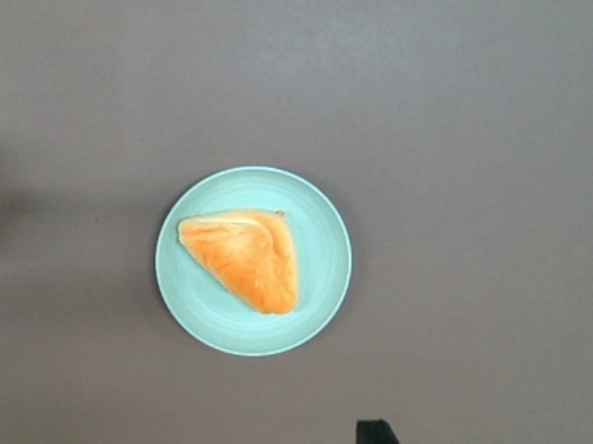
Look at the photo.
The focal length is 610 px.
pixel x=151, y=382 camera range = 65cm.
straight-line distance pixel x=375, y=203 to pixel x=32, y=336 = 39cm.
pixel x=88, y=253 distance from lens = 62cm.
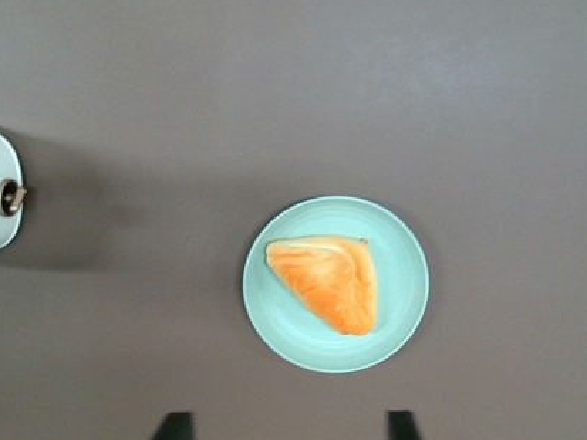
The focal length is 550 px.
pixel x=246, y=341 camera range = 63cm.
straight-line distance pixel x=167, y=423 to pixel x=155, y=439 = 3cm.
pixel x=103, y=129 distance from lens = 59cm.
